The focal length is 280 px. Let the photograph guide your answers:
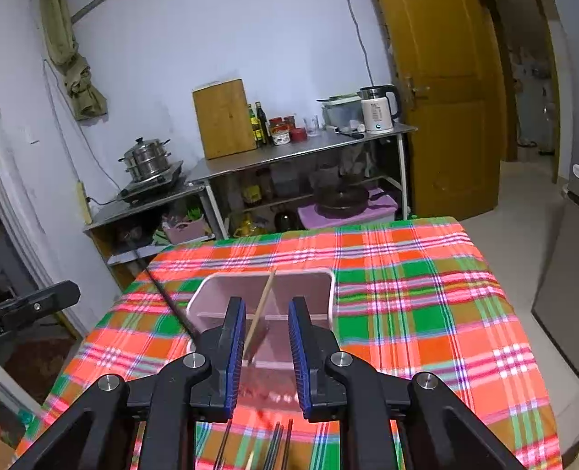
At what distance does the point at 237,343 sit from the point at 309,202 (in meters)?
1.638

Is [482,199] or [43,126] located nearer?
[43,126]

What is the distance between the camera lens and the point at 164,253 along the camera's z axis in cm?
71.3

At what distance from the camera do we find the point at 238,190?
1642mm

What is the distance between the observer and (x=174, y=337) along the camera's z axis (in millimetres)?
416

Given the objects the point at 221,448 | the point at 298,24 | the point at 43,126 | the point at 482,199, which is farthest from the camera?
the point at 482,199

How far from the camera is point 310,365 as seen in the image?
7.8cm

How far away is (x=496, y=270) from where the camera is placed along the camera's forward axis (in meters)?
1.245

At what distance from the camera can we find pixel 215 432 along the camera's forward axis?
0.882 feet

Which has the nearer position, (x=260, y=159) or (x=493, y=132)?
(x=260, y=159)

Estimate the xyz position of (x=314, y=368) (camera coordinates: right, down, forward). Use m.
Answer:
(0.008, 0.039, 0.077)

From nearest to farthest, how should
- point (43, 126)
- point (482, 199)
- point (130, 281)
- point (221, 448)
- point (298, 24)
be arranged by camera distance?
point (221, 448) → point (43, 126) → point (298, 24) → point (130, 281) → point (482, 199)

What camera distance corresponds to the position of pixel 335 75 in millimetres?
1527

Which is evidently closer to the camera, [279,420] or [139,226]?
[279,420]

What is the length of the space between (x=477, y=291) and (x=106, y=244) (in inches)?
66.36

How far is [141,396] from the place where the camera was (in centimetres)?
6.1

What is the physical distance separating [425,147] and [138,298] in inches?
61.64

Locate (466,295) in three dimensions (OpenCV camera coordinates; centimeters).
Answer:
(26.6, 8.9, 35.4)

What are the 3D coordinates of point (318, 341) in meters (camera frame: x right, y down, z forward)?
(0.010, 0.036, 0.091)

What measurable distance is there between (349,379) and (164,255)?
0.725m

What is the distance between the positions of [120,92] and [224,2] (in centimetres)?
85.8

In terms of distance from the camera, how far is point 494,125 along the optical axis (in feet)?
4.719

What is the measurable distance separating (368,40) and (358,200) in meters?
1.063
